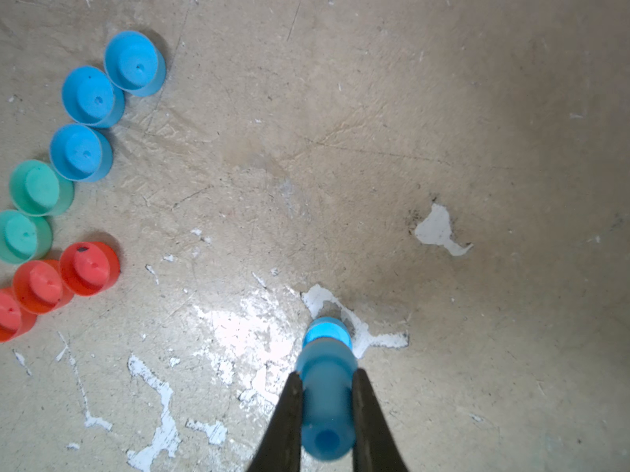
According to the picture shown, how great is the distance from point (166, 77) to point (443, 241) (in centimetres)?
16.5

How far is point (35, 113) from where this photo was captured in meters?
0.14

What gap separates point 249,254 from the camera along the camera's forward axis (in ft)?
0.47

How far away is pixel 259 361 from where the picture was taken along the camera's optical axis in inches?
5.85

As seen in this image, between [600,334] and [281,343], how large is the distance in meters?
0.17

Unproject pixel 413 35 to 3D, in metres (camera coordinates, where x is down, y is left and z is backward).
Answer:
(-0.095, -0.050, -0.133)

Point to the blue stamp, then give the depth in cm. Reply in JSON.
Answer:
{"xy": [327, 408], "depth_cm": 8.0}

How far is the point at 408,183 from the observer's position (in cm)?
13.8

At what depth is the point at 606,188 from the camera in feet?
0.44

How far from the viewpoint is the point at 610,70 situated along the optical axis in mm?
130

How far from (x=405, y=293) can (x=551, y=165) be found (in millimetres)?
98

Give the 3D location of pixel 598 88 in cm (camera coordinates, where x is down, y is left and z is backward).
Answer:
(-7.1, -14.5, -13.1)

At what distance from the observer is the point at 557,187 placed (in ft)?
0.45

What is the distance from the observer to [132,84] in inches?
5.42

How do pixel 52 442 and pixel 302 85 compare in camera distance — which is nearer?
pixel 302 85

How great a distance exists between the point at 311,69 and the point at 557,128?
0.428 ft
